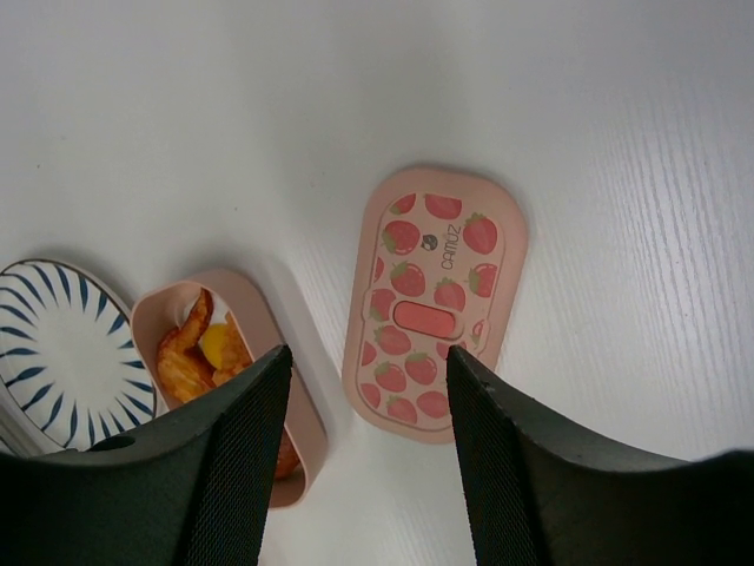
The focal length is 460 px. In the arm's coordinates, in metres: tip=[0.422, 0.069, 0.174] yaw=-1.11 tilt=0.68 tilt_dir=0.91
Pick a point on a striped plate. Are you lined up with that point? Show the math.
Striped plate: at (74, 376)
Spot straight below the gripper: (449, 258)
Offset right in the picture ≈ -0.354 m
Offset up in the picture ≈ -0.142 m
Picture right, in the arm's axes = (cos(yaw), sin(yaw)) = (cos(-1.11), sin(-1.11)) = (0.445, -0.896)
Picture up, in the arm's axes = (-sin(yaw), cos(yaw)) = (0.896, 0.445)
Move = offset right * picture right + offset up * picture up = -0.354 * (0.445, -0.896) + (-0.142) * (0.896, 0.445) = (-0.285, 0.254) m
Goal = tip + move = (0.422, 0.069) + (-0.285, 0.254) = (0.137, 0.323) m
Length of the move = sqrt((-0.285)^2 + 0.254^2) = 0.382 m
Lined up (within 0.02 m)? 0.382 >= 0.02, so no
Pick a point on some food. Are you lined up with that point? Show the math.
Food: at (203, 354)
Spot straight below the gripper: (449, 258)
Offset right in the picture ≈ -0.191 m
Offset up in the picture ≈ -0.090 m
Picture right, in the arm's axes = (cos(yaw), sin(yaw)) = (cos(-1.11), sin(-1.11)) = (0.445, -0.896)
Picture up, in the arm's axes = (-sin(yaw), cos(yaw)) = (0.896, 0.445)
Move = offset right * picture right + offset up * picture up = -0.191 * (0.445, -0.896) + (-0.090) * (0.896, 0.445) = (-0.166, 0.131) m
Goal = tip + move = (0.422, 0.069) + (-0.166, 0.131) = (0.256, 0.200) m
Length of the move = sqrt((-0.166)^2 + 0.131^2) = 0.211 m
Lined up (within 0.02 m)? 0.211 >= 0.02, so no
